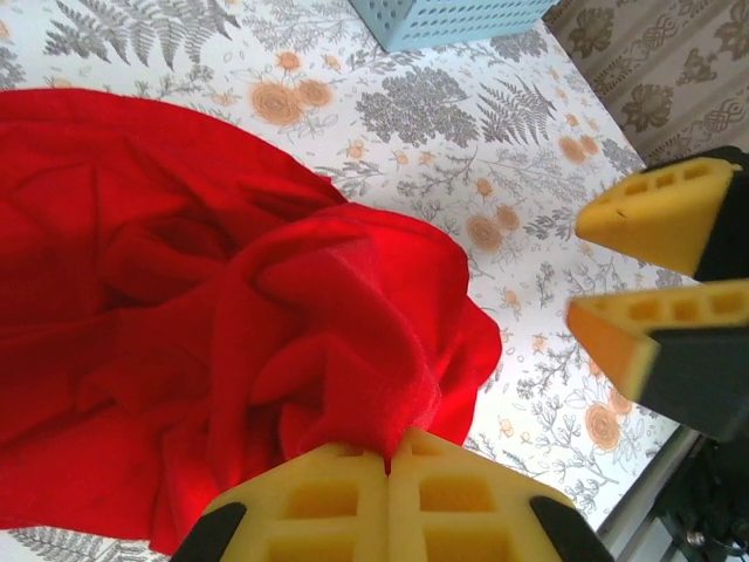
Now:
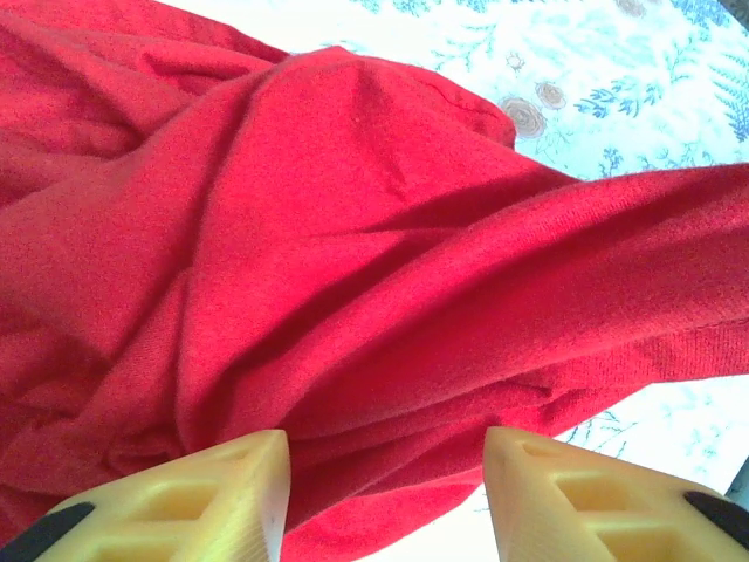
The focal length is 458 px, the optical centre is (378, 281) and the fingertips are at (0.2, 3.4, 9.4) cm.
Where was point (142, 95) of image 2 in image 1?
[236, 213]
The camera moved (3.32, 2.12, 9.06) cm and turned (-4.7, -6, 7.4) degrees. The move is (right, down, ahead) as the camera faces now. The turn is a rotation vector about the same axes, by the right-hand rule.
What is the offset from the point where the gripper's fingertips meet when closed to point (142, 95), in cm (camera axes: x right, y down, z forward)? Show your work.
Match in image 1: (236, 213)
Lens distortion: small
With the camera's turn undone = (236, 213) rotated by (4.7, 6, -7.4) degrees = (276, 192)
Shift in x = 276 − 142 = 134 px
Pixels from centre = 276 − 378 = -102 px
Depth = (focal length × move right − pixels from centre × move ahead) ÷ shift = (458 × 3.32 − (-102) × 9.06) ÷ 134 = (1520.56 − (-924.12)) ÷ 134 = 2444.68 ÷ 134 = 18.2 cm
Right of the camera ≈ -9.5 cm
Down from the camera ≈ -7.5 cm
From the fingertips = (right, down, depth) − fingertips = (-9.5, -7.5, 18.2) − (0.2, 3.4, 9.4) = (-9.7, -10.9, 8.8) cm
Between the fingers? no
